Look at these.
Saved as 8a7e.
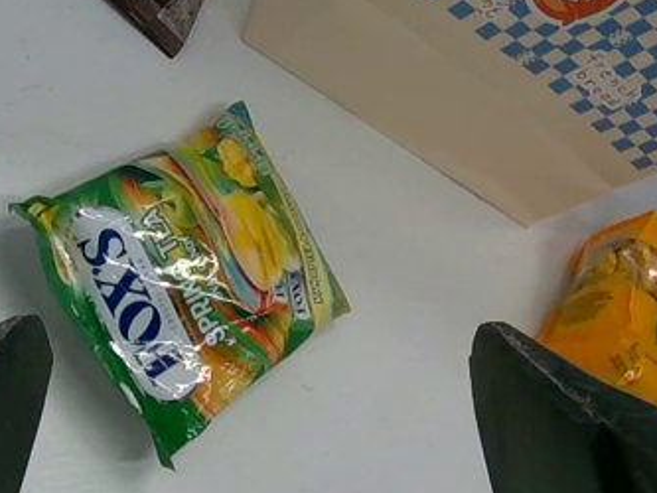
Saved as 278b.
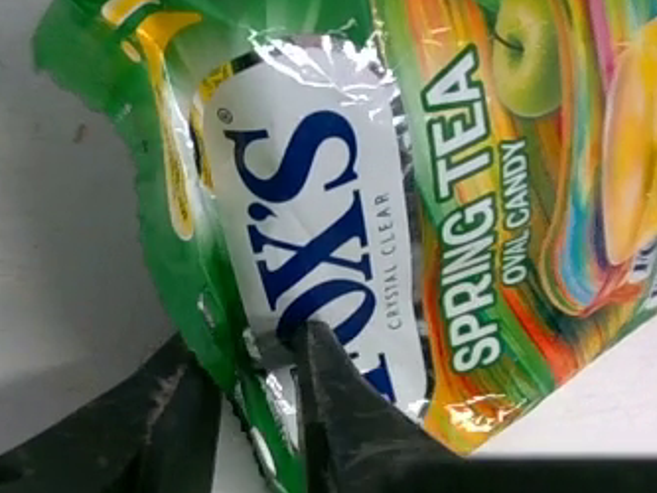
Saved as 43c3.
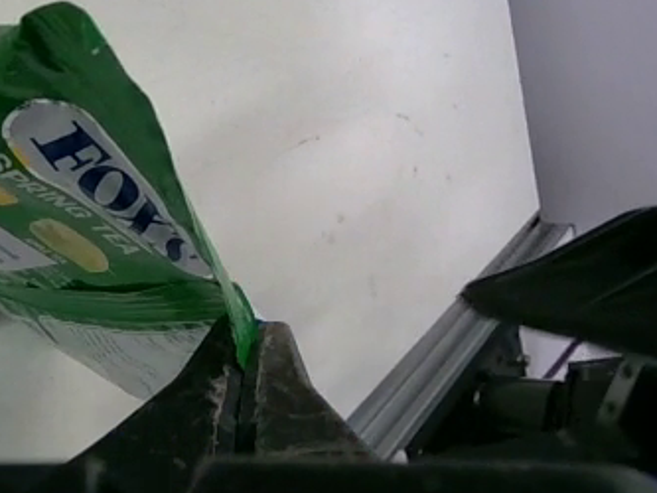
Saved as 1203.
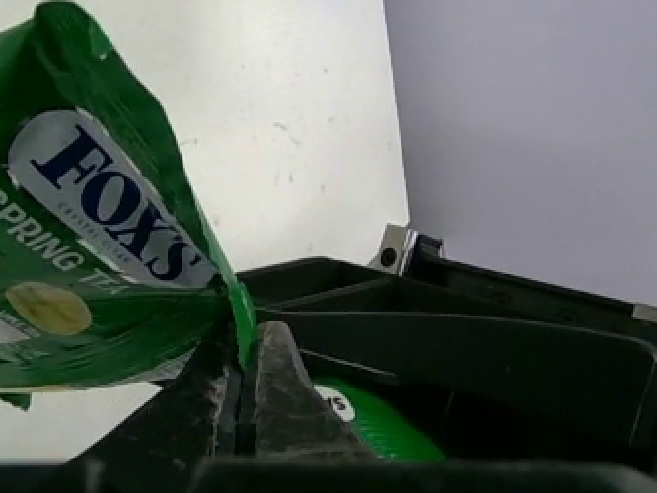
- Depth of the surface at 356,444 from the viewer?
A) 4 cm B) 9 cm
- B) 9 cm
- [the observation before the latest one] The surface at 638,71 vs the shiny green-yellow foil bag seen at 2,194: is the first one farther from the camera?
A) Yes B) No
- A) Yes
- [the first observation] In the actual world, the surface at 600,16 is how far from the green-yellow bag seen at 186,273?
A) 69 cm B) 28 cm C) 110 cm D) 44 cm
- B) 28 cm
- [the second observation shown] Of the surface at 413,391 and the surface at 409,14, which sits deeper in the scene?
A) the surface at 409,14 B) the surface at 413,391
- B) the surface at 413,391
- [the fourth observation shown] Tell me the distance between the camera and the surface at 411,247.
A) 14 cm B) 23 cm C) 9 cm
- B) 23 cm
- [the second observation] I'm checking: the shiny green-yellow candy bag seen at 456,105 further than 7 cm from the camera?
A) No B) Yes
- B) Yes
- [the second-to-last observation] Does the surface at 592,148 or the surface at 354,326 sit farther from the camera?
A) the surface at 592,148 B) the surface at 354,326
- A) the surface at 592,148
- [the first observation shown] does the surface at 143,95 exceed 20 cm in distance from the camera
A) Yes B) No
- A) Yes
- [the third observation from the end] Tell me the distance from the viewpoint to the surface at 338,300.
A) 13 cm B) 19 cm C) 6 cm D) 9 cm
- A) 13 cm
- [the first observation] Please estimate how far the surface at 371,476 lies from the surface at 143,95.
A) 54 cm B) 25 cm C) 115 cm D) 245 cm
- B) 25 cm
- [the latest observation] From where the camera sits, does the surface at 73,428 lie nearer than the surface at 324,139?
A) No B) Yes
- B) Yes
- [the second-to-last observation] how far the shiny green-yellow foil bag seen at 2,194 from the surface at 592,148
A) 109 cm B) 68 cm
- B) 68 cm
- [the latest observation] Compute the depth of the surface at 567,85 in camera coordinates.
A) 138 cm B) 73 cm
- B) 73 cm
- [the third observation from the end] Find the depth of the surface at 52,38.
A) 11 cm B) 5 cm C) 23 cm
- A) 11 cm
